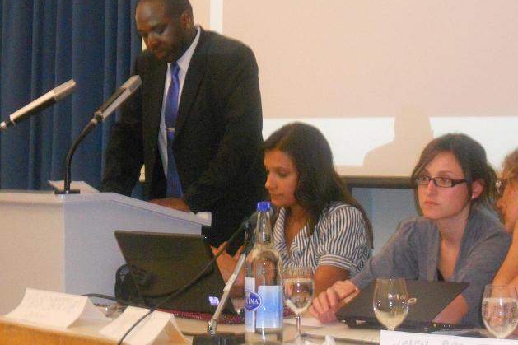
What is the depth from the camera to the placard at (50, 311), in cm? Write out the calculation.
Opposite edges: (17, 305), (108, 319)
Physical size parallel to the image plane ≈ 24.1 cm
Size in pixels = √((108 − 17)² + (319 − 305)²) = 92 px
Focal length ≈ 1240 px
Distance from the camera = focal length × physical size ÷ size in pixels = 1240 × 24.1 ÷ 92 = 324.8 cm
